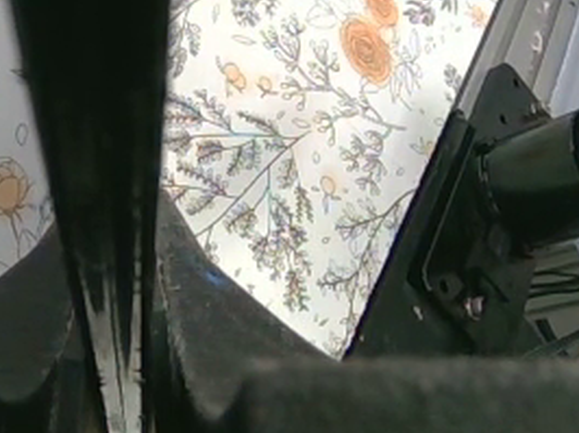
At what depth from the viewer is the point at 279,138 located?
1.285ft

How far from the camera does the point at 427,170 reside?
18.66 inches

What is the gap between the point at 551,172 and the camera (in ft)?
1.500

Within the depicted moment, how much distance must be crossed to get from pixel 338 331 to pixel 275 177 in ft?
0.231

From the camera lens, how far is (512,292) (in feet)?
1.579

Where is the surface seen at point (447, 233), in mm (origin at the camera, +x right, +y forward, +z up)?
(77, 453, -7)

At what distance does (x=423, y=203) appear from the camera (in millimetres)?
454

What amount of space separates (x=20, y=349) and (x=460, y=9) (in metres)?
0.512

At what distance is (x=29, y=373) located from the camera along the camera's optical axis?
0.239 ft

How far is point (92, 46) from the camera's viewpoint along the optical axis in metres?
0.046

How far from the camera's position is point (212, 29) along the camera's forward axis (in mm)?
381

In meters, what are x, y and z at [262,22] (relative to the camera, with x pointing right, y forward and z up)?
(-0.013, 0.409, 0.093)

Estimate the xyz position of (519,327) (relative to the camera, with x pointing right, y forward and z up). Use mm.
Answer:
(115, 476, -55)

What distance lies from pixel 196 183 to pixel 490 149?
20.9cm

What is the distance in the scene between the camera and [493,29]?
22.66 inches
